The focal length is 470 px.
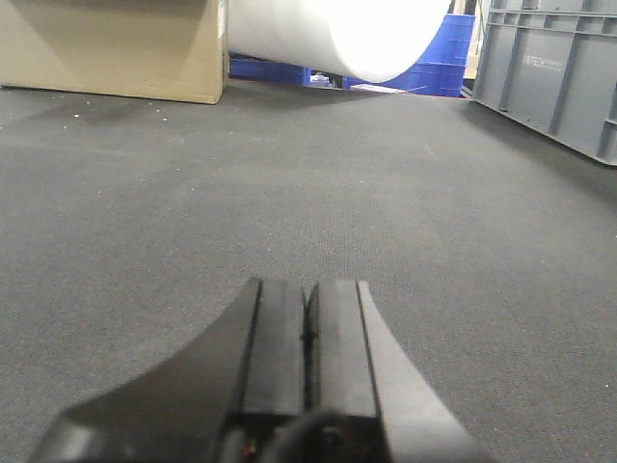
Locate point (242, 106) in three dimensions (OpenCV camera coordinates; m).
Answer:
(-0.119, -0.223, 1.033)

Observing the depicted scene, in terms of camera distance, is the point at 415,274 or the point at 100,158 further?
the point at 100,158

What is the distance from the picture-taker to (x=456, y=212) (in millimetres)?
569

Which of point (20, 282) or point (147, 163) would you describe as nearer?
point (20, 282)

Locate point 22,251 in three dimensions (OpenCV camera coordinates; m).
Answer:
(-0.237, 0.036, 0.414)

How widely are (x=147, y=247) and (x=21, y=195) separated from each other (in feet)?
0.635

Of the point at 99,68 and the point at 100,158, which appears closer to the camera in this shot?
the point at 100,158

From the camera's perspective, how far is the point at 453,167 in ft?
2.416

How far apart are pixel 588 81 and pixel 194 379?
0.925 m

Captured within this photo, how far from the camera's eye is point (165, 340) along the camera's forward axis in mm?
321

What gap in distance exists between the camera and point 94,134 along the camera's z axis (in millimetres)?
757

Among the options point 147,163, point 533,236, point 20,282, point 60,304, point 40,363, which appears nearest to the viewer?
point 40,363

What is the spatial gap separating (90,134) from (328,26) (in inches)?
21.42

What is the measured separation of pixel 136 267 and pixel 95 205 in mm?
146

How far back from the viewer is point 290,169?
66.8cm

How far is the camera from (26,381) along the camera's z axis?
11.06 inches

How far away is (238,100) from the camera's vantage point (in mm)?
1087

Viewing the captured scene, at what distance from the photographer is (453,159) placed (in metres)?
0.775

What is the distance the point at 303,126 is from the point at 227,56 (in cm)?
38.8

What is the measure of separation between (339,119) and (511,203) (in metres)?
0.455

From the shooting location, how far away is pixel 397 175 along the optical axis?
68.1cm

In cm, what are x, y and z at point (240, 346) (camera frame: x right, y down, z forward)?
(-1.0, 2.4, 8.2)

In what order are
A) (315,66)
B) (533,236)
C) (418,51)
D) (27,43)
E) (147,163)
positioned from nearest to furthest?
(533,236) → (147,163) → (27,43) → (315,66) → (418,51)
